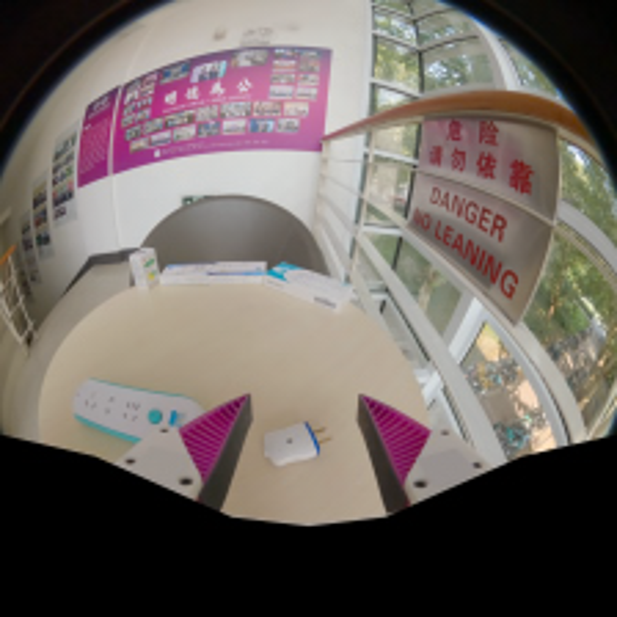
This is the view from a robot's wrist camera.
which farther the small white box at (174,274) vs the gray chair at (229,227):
gray chair
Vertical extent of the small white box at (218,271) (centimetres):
1.8
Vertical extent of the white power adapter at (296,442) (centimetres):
1.8
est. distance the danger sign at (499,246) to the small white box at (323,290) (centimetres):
30.7
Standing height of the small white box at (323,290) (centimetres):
2.5
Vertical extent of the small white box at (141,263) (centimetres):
7.1
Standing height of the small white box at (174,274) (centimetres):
1.7
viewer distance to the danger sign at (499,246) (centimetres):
26.8
